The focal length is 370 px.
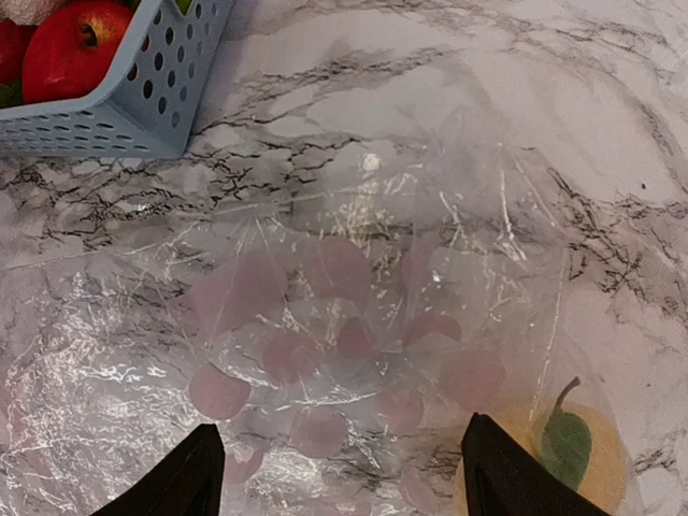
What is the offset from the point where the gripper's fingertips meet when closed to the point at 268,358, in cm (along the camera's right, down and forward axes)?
(-3.5, -0.2, 7.7)

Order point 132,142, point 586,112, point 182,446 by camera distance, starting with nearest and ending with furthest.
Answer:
point 182,446 → point 132,142 → point 586,112

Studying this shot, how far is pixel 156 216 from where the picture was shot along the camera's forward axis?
0.603 ft

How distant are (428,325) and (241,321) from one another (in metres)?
0.09

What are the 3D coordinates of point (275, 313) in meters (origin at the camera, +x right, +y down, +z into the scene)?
(-0.029, 0.028, 0.174)

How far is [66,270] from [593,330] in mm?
304

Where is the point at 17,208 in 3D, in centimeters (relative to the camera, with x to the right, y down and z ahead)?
(-22.5, -3.3, 19.3)

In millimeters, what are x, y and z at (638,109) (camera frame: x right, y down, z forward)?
(200, -97, 175)

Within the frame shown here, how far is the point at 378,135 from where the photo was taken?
7.15 inches

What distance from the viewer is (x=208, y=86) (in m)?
0.19

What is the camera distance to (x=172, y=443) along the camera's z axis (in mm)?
168

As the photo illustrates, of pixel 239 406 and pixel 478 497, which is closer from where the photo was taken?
pixel 478 497

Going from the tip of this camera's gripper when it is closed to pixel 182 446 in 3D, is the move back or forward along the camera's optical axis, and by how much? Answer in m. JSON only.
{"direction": "back", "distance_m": 0.017}

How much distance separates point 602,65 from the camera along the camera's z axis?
0.592 feet

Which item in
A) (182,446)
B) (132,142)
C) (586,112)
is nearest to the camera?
(182,446)

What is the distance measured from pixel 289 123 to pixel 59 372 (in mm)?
203

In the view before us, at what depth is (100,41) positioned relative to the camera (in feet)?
0.41

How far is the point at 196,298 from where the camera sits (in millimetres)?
177

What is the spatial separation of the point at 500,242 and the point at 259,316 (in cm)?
12.3

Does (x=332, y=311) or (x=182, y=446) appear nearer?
(x=182, y=446)

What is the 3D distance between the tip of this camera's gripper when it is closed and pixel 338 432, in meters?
0.08

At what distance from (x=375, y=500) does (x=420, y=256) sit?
0.412 feet

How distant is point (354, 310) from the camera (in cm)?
17.1

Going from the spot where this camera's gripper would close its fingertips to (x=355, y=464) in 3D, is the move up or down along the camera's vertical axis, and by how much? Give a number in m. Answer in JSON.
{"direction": "down", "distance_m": 0.051}

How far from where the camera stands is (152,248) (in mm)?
182

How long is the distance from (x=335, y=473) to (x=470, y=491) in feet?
0.31

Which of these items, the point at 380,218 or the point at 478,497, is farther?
the point at 380,218
